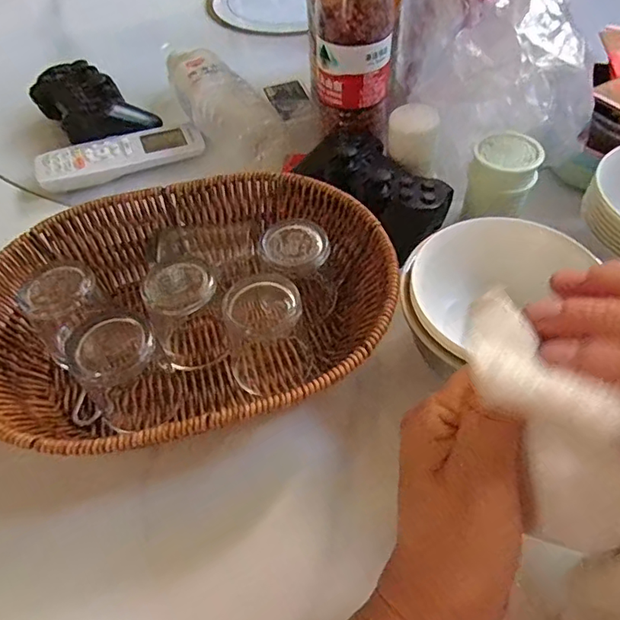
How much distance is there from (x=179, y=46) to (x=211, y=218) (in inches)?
18.17

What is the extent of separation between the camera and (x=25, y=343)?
352 millimetres

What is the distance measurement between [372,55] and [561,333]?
1.048 feet

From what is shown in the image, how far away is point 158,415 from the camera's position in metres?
0.333

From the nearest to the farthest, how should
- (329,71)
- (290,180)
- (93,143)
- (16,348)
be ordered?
(16,348) → (290,180) → (329,71) → (93,143)

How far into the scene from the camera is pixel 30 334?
35.7cm

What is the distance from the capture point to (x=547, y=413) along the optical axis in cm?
16.1

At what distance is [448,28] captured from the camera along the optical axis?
452 mm

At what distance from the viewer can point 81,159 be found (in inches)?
19.48

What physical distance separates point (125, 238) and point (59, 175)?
14.7 cm

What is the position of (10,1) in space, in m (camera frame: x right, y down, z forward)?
(-0.473, -0.486, 0.807)

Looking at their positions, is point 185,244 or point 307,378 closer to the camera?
point 307,378

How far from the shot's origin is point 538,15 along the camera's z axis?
0.332m

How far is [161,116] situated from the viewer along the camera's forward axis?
556 millimetres

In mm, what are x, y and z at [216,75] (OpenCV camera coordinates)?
(-92, -231, 506)

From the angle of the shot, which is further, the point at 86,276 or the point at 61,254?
the point at 61,254

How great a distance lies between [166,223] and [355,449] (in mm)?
220

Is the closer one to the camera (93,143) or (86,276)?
(86,276)

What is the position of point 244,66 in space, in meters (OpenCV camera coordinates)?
(-0.087, -0.325, 0.683)

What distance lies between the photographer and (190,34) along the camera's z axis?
0.732m

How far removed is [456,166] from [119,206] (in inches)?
11.44

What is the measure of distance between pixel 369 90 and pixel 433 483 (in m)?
0.359

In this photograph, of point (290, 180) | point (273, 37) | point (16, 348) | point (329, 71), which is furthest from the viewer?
point (273, 37)
